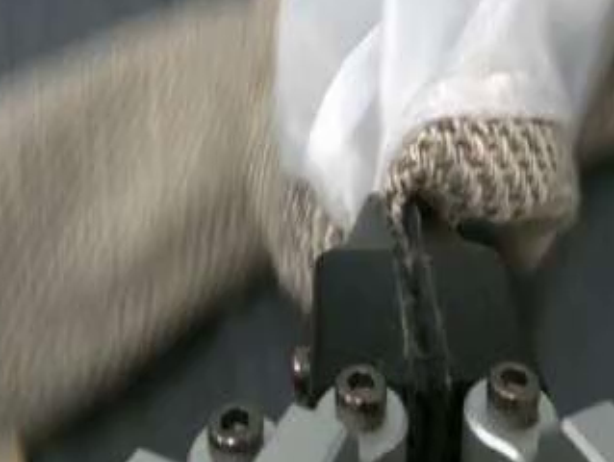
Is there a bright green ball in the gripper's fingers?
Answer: No, there is no green ball in the gripper's fingers.
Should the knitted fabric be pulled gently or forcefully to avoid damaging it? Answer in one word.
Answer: Gently
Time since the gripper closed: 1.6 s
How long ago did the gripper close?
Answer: 1.6 seconds ago
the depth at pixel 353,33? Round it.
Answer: About 0.17m.
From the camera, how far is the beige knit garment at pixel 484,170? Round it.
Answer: About 0.14m.
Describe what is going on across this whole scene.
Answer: A dark two-fingered gripper with grey metal linkages and visible bolts is pinching a piece of beige knitted fabric. A thin white material lies against the knit above the fingers, and part of the fabric on the left is blurred. The background behind it is a dark, greyish surface.
